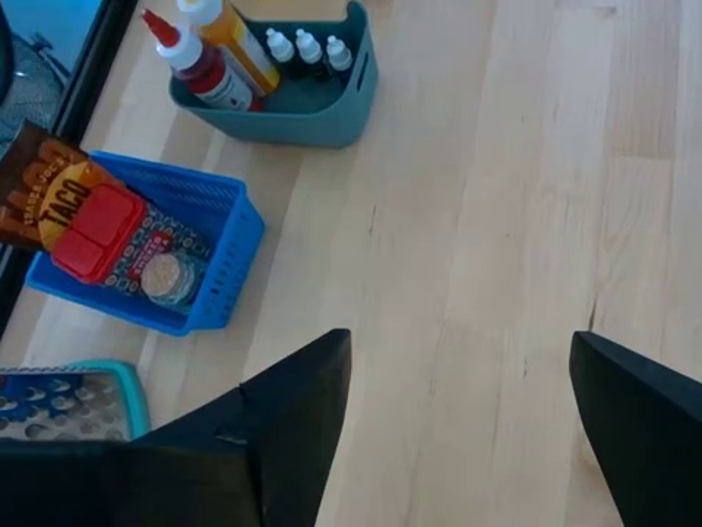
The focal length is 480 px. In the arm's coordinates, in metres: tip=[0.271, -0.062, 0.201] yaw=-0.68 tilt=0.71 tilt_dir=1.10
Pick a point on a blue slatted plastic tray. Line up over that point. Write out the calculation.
Blue slatted plastic tray: at (204, 198)
Where the gripper would land: (492, 406)
Offset right in the picture ~ -0.207 m
Offset up in the picture ~ 0.153 m
Picture right, in the arm's axes = (cos(yaw), sin(yaw)) = (cos(-0.68), sin(-0.68)) = (0.778, -0.629)
Picture up, in the arm's axes = (-sin(yaw), cos(yaw)) = (0.629, 0.778)
Move = offset right * picture right + offset up * picture up = -0.207 * (0.778, -0.629) + 0.153 * (0.629, 0.778) = (-0.065, 0.249) m
Goal = tip + move = (0.271, -0.062) + (-0.065, 0.249) = (0.206, 0.187) m
Distance to move = sqrt((-0.065)**2 + 0.249**2) = 0.257 m
Lined up before moving (within 0.02 m)? 0.257 >= 0.02, so no
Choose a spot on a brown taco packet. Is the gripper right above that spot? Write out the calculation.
Brown taco packet: at (46, 176)
Where the gripper would land: (492, 406)
Offset right in the picture ~ -0.281 m
Offset up in the picture ~ 0.144 m
Picture right, in the arm's axes = (cos(yaw), sin(yaw)) = (cos(-0.68), sin(-0.68)) = (0.778, -0.629)
Picture up, in the arm's axes = (-sin(yaw), cos(yaw)) = (0.629, 0.778)
Move = offset right * picture right + offset up * picture up = -0.281 * (0.778, -0.629) + 0.144 * (0.629, 0.778) = (-0.128, 0.289) m
Goal = tip + move = (0.271, -0.062) + (-0.128, 0.289) = (0.143, 0.227) m
Distance to move = sqrt((-0.128)**2 + 0.289**2) = 0.316 m
Lined up (within 0.02 m)? 0.316 >= 0.02, so no
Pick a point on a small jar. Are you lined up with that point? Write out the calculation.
Small jar: at (171, 275)
Where the gripper would land: (492, 406)
Offset right in the picture ~ -0.205 m
Offset up in the picture ~ 0.083 m
Picture right, in the arm's axes = (cos(yaw), sin(yaw)) = (cos(-0.68), sin(-0.68)) = (0.778, -0.629)
Picture up, in the arm's axes = (-sin(yaw), cos(yaw)) = (0.629, 0.778)
Move = offset right * picture right + offset up * picture up = -0.205 * (0.778, -0.629) + 0.083 * (0.629, 0.778) = (-0.107, 0.194) m
Goal = tip + move = (0.271, -0.062) + (-0.107, 0.194) = (0.164, 0.132) m
Distance to move = sqrt((-0.107)**2 + 0.194**2) = 0.222 m
Lined up (within 0.02 m)? 0.222 >= 0.02, so no
